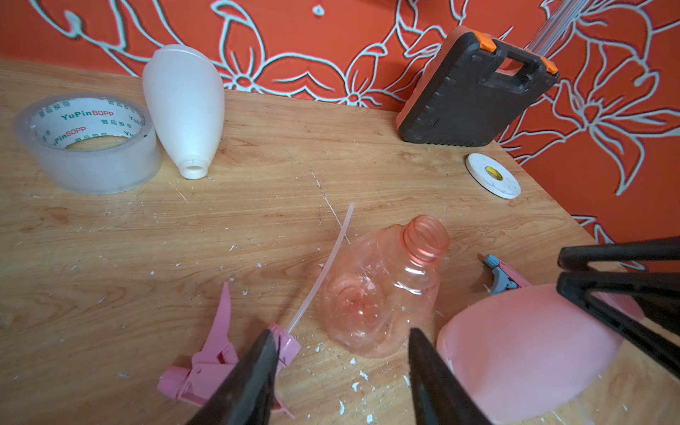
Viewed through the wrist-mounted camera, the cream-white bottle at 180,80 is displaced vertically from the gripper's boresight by 8.5 centimeters up.
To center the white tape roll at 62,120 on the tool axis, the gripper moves 27.5 centimeters left and 5.3 centimeters up.
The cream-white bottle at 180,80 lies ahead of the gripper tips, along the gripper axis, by 20.8 centimeters.
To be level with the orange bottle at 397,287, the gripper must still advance 5.9 centimeters.
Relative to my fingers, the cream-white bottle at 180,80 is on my left.
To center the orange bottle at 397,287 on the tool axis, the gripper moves 3.6 centimeters right and 3.1 centimeters down.
